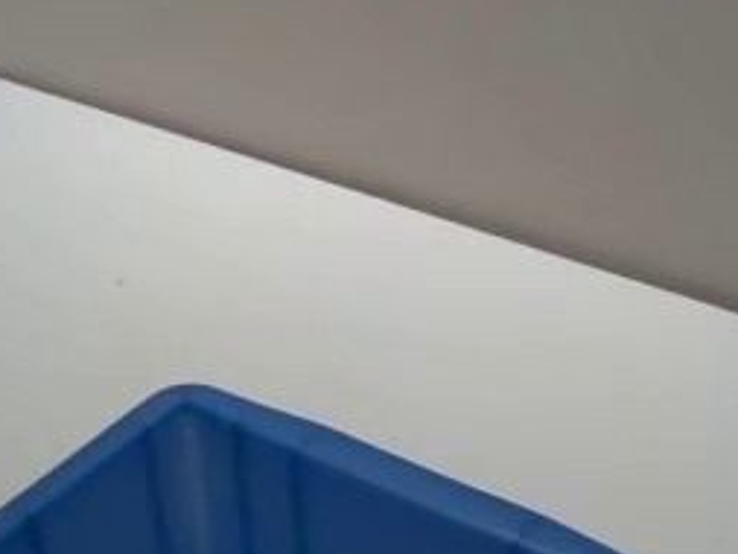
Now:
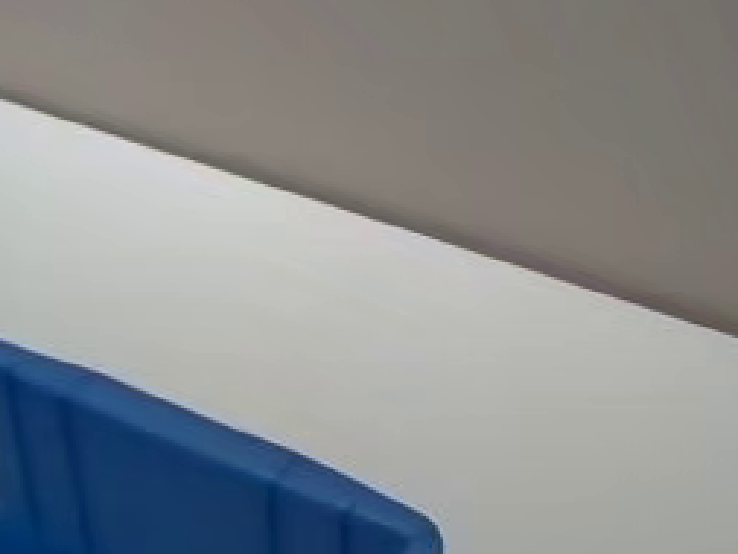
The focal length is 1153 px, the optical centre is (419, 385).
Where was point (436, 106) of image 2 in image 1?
[619, 140]
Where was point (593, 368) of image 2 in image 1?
out of view
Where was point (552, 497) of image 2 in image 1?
out of view
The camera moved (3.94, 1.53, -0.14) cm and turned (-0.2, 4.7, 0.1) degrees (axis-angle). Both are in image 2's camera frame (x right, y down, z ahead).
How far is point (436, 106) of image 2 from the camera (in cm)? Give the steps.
Match in image 1: (619, 140)
Lens distortion: small
Without the rotation = (619, 140) rotated by (0.2, -4.7, -0.1) degrees = (522, 138)
Disparity in x = 522 − 436 = 86 px
Pixels from centre = 522 − 419 = 103 px
Depth = (focal length × move right − pixels from centre × move ahead) / disparity = (1153 × 3.94 − 103 × (-0.14)) / 86 = (4542.82 − (-14.42)) / 86 = 4557.24 / 86 = 53.0 cm
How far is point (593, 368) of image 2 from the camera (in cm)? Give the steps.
Match in image 1: out of view, so can't triangulate
Estimated depth ≈ 47.8 cm
